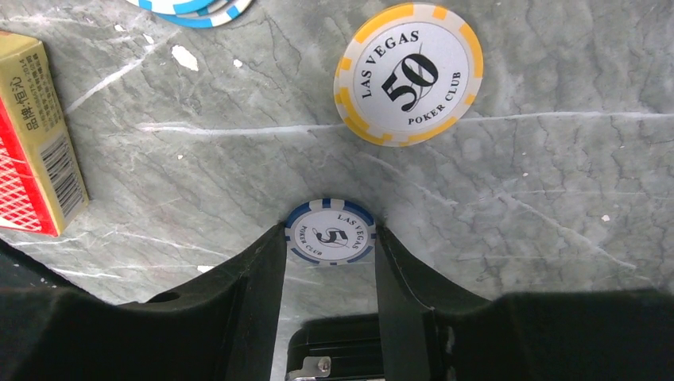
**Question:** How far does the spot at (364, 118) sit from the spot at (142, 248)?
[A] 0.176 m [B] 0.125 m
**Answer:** [B]

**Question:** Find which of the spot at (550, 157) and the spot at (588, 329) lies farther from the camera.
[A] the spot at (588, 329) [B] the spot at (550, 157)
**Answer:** [B]

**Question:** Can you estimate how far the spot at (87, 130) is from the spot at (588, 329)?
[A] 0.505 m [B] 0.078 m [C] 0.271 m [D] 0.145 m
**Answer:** [D]

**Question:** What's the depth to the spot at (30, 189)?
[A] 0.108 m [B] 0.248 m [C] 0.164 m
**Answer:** [A]

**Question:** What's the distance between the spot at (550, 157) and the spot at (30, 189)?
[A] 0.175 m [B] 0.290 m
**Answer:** [A]

